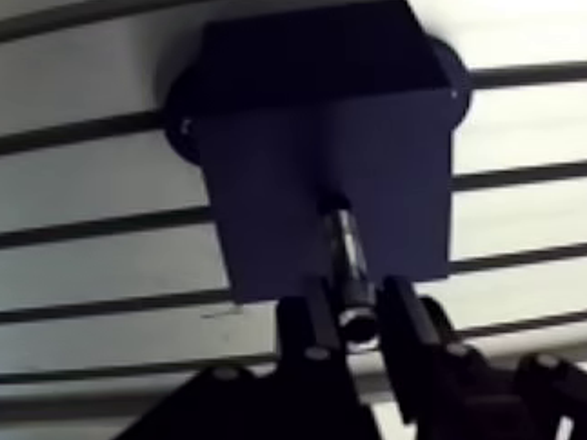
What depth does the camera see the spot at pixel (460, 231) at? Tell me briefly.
12.4 in from the camera.
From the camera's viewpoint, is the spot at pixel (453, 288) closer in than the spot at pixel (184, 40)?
Nope
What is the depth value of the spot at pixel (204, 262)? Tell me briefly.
Close to 12.6 in.
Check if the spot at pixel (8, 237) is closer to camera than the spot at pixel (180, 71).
Nope
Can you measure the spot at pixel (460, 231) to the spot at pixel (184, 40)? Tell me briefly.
About 6.0 in, straight-line.
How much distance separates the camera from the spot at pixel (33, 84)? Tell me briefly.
I'd say 10.1 in.
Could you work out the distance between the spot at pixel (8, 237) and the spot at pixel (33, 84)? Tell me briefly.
About 3.5 in.
